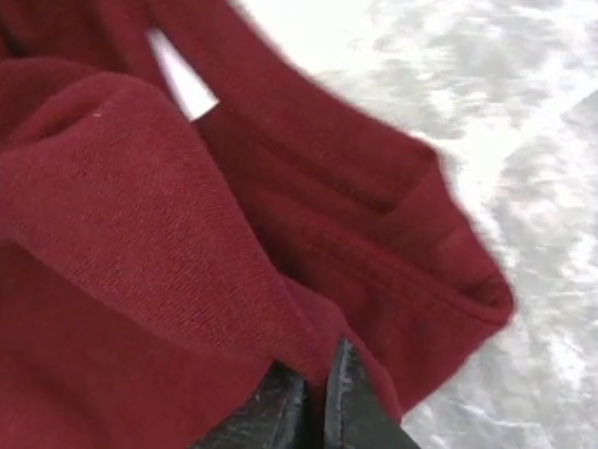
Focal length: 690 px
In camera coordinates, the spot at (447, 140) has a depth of 0.219 metres.
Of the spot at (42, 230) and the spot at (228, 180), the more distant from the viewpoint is the spot at (228, 180).
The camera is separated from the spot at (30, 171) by 0.173 metres.
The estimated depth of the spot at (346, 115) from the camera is 0.215 metres.
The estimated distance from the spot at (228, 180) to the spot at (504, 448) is 0.133 metres.
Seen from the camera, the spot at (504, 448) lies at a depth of 0.233 metres.
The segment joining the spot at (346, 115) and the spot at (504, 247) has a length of 0.068 metres.
